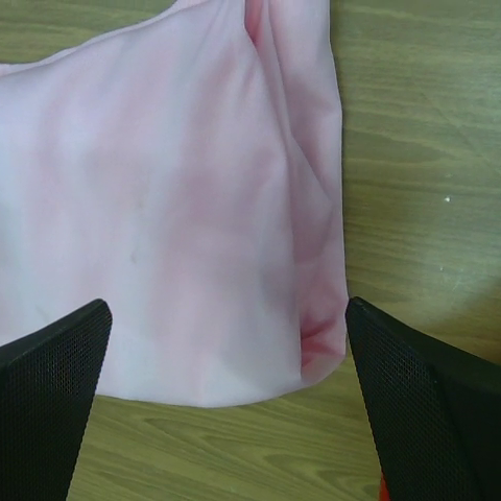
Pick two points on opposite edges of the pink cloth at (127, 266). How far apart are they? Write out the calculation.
Real span: about 20.0 cm
Opposite edges: (119, 29), (132, 398)
Span in the image = sqrt((132 - 119)^2 + (398 - 29)^2) = 369 px
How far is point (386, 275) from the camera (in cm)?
20.7
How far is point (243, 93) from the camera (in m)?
0.16
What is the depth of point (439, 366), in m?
0.08
